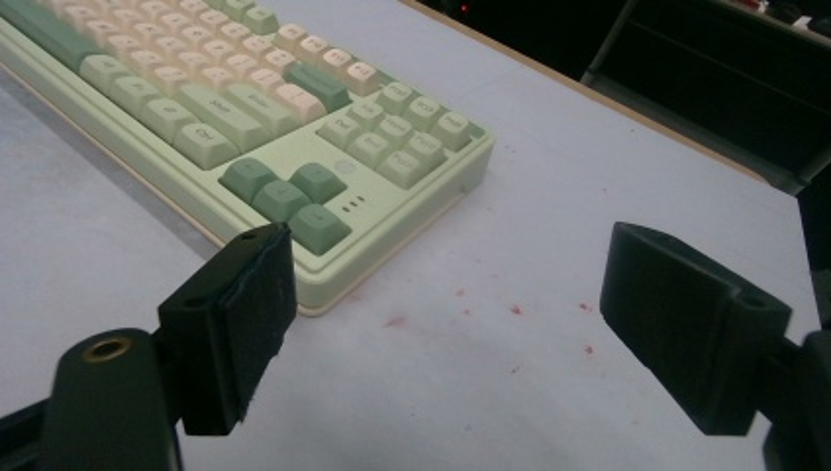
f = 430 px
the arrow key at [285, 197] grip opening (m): 0.016
